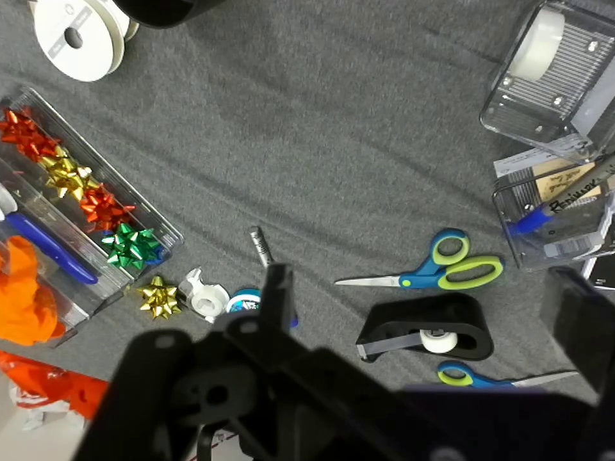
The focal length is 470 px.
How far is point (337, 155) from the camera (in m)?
0.520
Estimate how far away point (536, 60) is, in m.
0.385
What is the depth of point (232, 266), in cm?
64.5
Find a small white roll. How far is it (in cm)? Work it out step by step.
Position in the image: (535, 55)
Edges: (524, 38), (555, 54)
Size in the image = sqrt((555 - 524)^2 + (54 - 38)^2) = 35 px
Real size: about 2.9 cm
Distance from the camera = focal length * real size / size in the image = 470 * 2.9 / 35 = 38.9 cm
